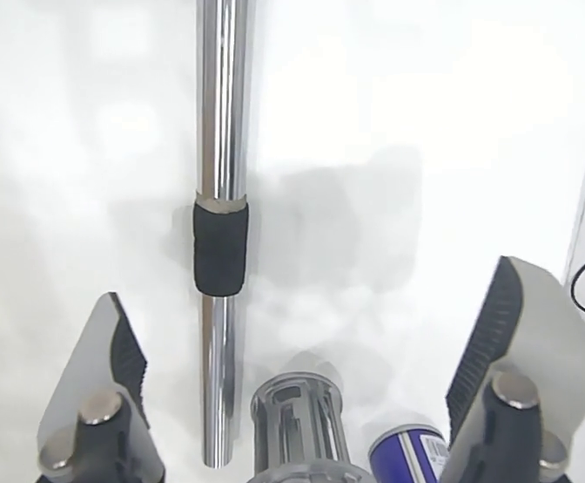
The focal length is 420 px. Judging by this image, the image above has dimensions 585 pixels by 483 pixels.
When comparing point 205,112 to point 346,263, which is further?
point 346,263

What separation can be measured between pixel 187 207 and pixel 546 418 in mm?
127

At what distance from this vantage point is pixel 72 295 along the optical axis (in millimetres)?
169

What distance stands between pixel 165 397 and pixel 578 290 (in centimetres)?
103.5

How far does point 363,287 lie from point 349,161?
0.185 ft

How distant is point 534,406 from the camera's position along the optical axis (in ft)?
0.23

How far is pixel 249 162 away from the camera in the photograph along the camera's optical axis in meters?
0.15

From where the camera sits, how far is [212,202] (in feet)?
0.48

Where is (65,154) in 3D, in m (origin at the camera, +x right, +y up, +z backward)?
(-0.076, 0.027, -0.144)

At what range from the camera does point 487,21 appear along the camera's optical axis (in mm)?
134

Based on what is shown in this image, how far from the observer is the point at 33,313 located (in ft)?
0.56

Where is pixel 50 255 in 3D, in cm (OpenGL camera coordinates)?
(-9.0, -0.7, -16.1)

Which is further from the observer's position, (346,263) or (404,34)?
(346,263)

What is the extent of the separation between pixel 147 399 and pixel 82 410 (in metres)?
0.13

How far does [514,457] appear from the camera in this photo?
6.6 cm

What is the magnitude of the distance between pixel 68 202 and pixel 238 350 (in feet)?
0.30

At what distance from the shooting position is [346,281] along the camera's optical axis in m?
0.18

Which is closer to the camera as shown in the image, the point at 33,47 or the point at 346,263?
the point at 33,47

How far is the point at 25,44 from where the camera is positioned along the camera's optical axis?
0.13 metres

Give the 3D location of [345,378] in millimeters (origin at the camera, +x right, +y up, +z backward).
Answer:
(25, -69, -203)

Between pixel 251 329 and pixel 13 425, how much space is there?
4.87 inches
